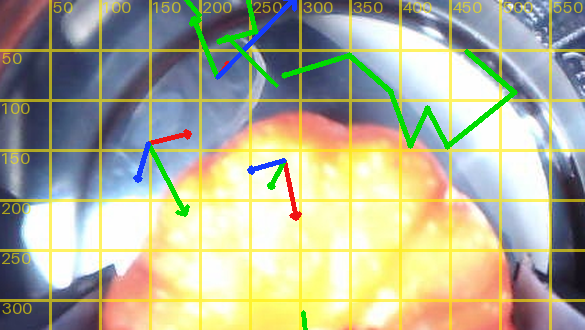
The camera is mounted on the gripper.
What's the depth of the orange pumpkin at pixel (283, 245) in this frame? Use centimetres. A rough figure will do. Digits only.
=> 10
